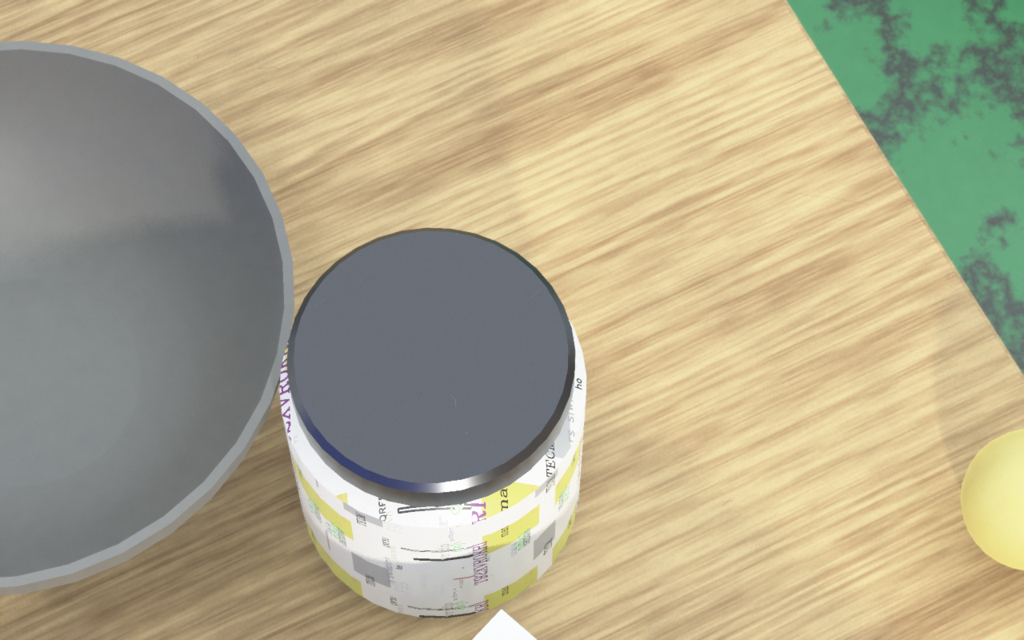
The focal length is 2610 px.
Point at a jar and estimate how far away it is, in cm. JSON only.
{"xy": [435, 421], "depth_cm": 70.5}
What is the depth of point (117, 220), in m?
0.83
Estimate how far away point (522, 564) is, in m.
0.77
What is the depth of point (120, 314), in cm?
83.2
